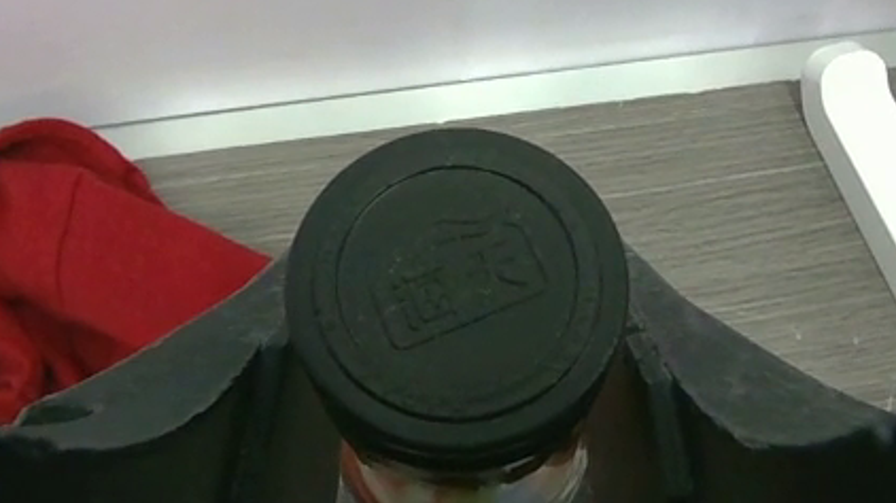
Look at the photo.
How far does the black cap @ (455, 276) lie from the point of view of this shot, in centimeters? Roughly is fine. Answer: 9 centimeters
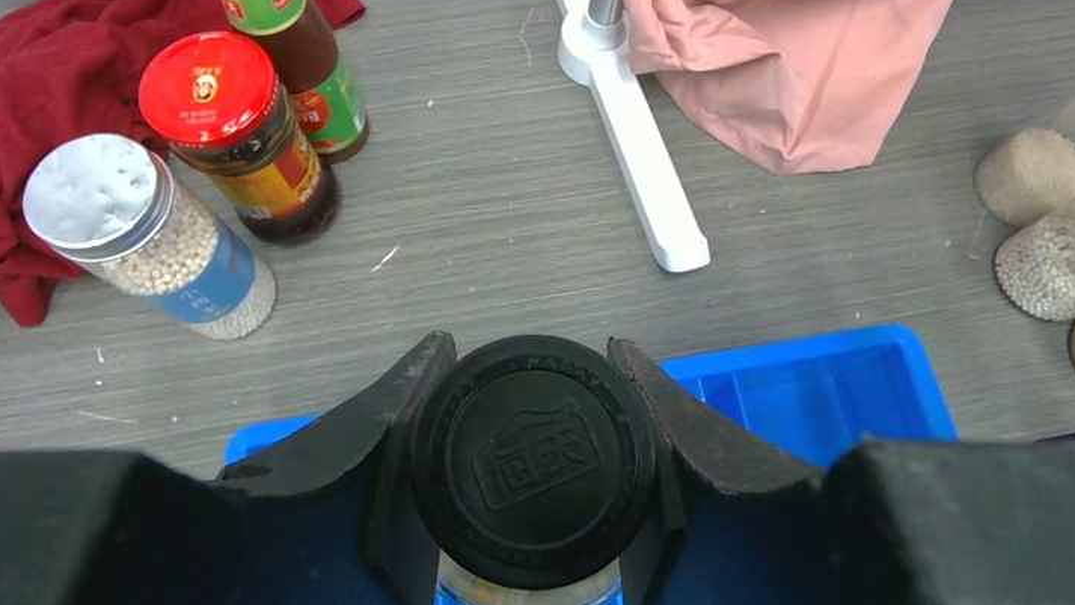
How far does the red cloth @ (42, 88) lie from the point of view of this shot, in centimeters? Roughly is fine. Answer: 40 centimeters
